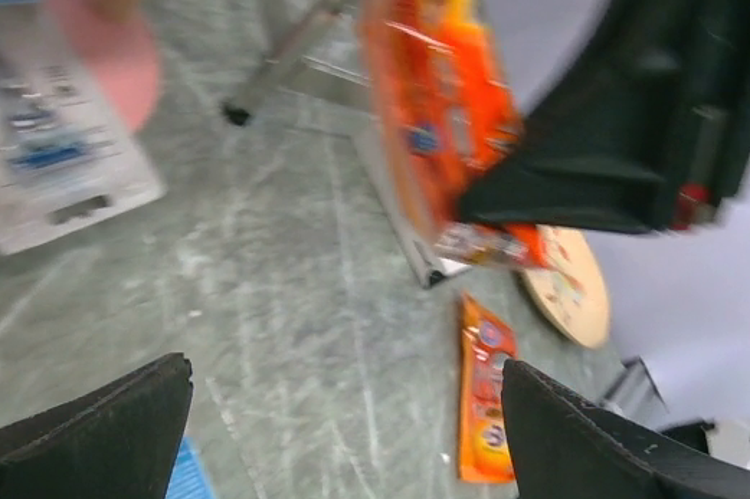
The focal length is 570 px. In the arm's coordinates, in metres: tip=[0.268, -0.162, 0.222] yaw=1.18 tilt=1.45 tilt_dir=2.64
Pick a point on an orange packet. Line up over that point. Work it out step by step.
Orange packet: at (488, 341)
Spot straight below the gripper: (89, 490)
Offset right in the image ~ 0.320 m
Offset up in the image ~ 0.182 m
Image right, in the arm's axes = (cos(yaw), sin(yaw)) = (cos(1.18), sin(1.18)) = (0.381, 0.925)
Image up, in the arm's axes = (-sin(yaw), cos(yaw)) = (-0.925, 0.381)
Move = offset right * image right + offset up * image up = 0.320 * (0.381, 0.925) + 0.182 * (-0.925, 0.381) = (-0.046, 0.365) m
Goal = tip + move = (0.268, -0.162) + (-0.046, 0.365) = (0.222, 0.203) m
Distance to move = sqrt((-0.046)**2 + 0.365**2) = 0.368 m
Lined up before moving (within 0.02 m)? 0.368 >= 0.02, so no
